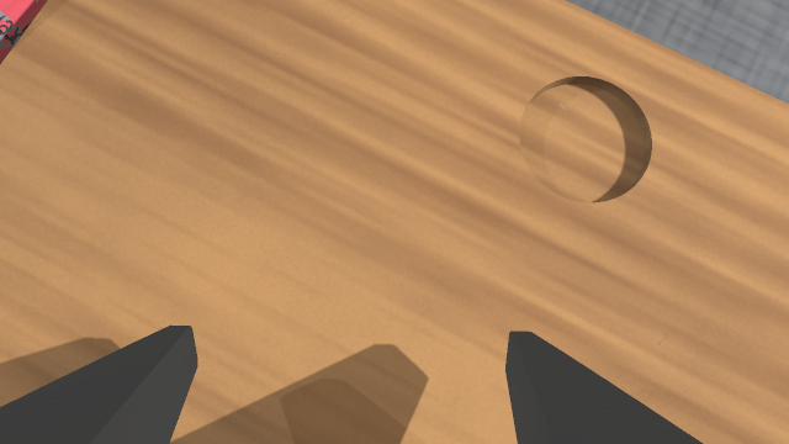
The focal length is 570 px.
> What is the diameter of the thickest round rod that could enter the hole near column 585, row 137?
33 mm.
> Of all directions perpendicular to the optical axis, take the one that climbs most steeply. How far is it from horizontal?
12°.
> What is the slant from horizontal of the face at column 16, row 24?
90°.
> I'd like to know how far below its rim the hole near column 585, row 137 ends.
4 mm.
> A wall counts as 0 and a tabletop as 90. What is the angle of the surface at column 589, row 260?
90°.
